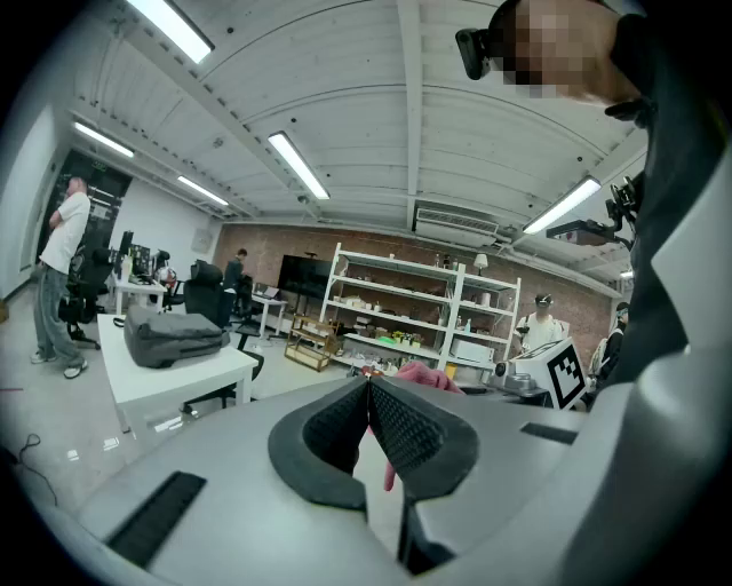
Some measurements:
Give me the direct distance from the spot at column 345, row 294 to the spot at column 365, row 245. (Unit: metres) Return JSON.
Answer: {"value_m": 1.116}
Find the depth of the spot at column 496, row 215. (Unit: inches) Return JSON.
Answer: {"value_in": 84.2}
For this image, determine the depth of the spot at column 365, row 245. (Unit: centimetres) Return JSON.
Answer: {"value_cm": 358.7}
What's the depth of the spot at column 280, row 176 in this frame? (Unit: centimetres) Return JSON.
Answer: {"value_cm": 236.8}
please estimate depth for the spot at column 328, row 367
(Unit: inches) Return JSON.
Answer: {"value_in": 103.7}
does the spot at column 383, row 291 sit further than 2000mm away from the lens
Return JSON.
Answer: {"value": true}
